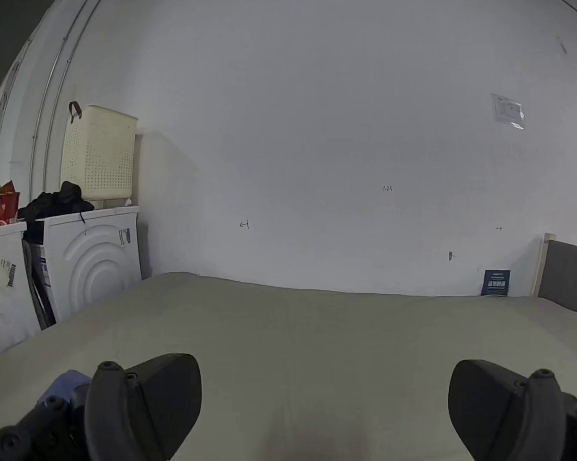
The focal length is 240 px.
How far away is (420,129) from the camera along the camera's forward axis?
905 mm

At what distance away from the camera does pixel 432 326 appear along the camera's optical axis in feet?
2.091

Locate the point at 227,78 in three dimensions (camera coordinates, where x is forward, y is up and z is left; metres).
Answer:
(1.062, 0.777, 0.336)

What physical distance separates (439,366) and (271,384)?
0.400 m

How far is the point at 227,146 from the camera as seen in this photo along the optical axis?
110.2 cm

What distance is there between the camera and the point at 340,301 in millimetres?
887

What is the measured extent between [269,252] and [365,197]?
496mm

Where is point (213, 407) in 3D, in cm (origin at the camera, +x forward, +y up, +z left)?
(34.9, -31.7, 15.2)

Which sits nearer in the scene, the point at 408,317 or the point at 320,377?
the point at 320,377

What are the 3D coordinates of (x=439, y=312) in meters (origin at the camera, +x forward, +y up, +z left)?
(0.733, -0.304, -0.554)

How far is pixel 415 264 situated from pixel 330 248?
40.0cm

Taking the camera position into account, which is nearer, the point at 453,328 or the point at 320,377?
the point at 320,377

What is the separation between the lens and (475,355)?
17.48 inches

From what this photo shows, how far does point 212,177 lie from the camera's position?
1.137m

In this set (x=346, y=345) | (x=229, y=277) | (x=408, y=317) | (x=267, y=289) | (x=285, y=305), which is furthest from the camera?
(x=229, y=277)

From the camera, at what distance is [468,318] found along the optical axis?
2.156 ft

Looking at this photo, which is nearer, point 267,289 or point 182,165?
point 267,289

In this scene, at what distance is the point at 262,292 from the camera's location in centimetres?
97.5

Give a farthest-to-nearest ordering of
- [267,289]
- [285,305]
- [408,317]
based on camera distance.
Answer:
[267,289]
[285,305]
[408,317]

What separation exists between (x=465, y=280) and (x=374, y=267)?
0.476 metres

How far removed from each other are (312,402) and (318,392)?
0.033 m

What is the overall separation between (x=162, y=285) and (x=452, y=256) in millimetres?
1339

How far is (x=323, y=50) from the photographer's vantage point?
949 mm
